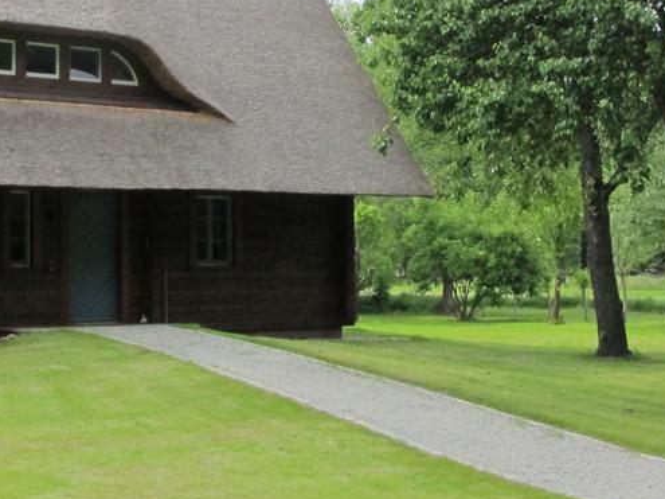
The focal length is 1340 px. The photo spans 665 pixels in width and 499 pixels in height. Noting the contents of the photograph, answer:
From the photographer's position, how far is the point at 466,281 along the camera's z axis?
5250 cm

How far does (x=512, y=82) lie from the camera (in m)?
18.7

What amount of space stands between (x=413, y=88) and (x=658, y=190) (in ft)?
81.3

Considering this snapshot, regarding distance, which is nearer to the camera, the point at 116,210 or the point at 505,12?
the point at 505,12

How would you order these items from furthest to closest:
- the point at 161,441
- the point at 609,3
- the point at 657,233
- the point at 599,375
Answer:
the point at 657,233
the point at 599,375
the point at 609,3
the point at 161,441

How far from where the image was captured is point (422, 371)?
64.7ft

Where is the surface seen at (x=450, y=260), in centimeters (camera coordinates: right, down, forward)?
(439, 39, 4981)

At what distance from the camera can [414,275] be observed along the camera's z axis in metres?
51.1

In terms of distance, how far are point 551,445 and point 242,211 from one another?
43.0ft

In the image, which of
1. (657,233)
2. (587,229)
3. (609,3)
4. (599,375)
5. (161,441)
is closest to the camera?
(161,441)

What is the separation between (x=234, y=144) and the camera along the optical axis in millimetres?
24817

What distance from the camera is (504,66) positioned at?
18.8 meters

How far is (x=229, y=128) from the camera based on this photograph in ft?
82.5

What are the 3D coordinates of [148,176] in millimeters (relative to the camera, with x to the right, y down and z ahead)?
(-3178, -1254, 23012)

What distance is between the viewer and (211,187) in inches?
931

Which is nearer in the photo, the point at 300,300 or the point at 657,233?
the point at 300,300

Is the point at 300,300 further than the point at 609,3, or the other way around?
the point at 300,300

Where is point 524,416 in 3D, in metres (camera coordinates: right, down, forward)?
(2.29, 1.98, 16.13)

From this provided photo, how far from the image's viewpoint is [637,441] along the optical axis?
1498 cm

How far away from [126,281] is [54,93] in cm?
377

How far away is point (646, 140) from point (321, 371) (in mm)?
6372

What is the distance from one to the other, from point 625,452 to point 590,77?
5623 mm

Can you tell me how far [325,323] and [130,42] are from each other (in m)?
7.24
